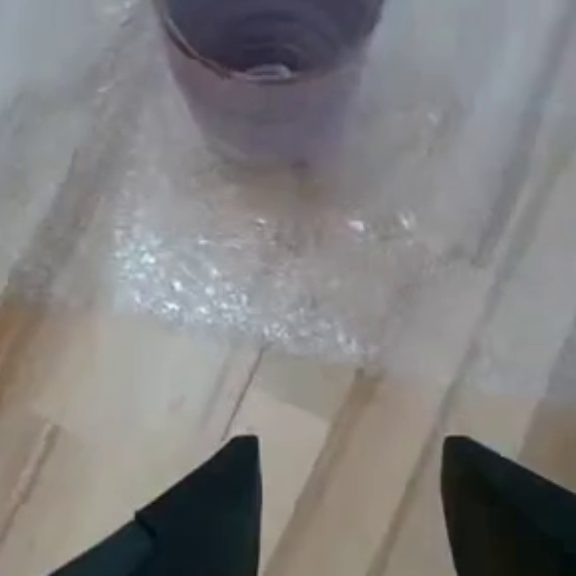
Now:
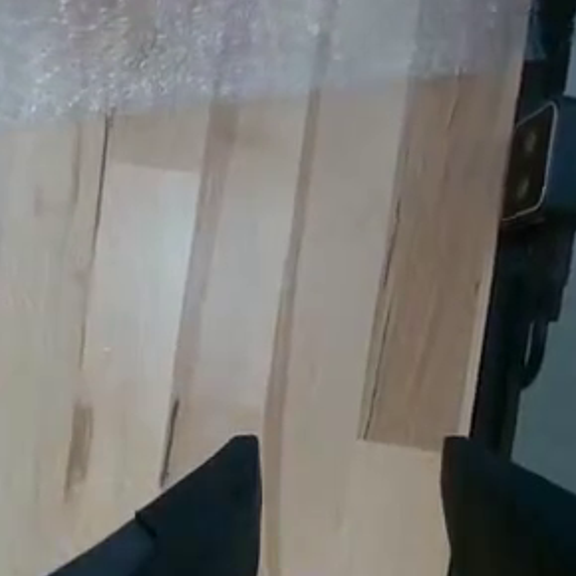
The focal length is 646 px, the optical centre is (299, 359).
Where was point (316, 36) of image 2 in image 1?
[467, 340]
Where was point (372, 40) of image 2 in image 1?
[516, 354]
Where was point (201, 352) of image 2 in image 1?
out of view
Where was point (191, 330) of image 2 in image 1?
[277, 569]
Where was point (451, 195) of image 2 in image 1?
hidden
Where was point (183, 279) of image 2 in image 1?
[284, 518]
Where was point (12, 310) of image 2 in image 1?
[116, 497]
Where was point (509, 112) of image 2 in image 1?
out of view
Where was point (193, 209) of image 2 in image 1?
[313, 456]
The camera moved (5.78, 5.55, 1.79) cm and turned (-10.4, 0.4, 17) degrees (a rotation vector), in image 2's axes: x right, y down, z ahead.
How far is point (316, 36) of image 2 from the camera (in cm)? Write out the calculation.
Match in image 1: (467, 340)
Lens distortion: small
Without the rotation = (467, 340) rotated by (10.4, -0.4, -17) degrees = (436, 173)
Shift in y = 173 - 36 = 137 px
Pixels from centre = 173 - 359 = -186 px
Depth = (focal length * move down - pixels from centre * move ahead) / shift = (646 * 5.55 - (-186) * 1.79) / 137 = (3585.3 - (-332.94)) / 137 = 3918.24 / 137 = 28.6 cm
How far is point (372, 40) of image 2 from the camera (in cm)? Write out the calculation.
Match in image 1: (516, 354)
Lens distortion: small
Without the rotation = (516, 354) rotated by (10.4, -0.4, -17) degrees = (488, 172)
Shift in y = 172 - 40 = 132 px
Pixels from centre = 172 - 359 = -187 px
Depth = (focal length * move down - pixels from centre * move ahead) / shift = (646 * 5.55 - (-187) * 1.79) / 132 = (3585.3 - (-334.73)) / 132 = 3920.03 / 132 = 29.7 cm
